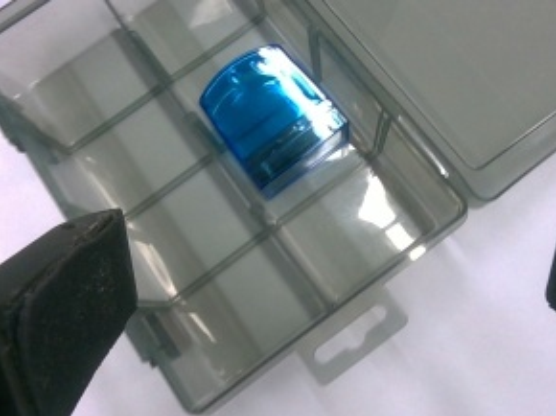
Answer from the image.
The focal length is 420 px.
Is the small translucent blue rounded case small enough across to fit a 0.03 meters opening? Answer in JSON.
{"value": false}
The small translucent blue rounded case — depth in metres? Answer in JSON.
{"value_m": 0.184}
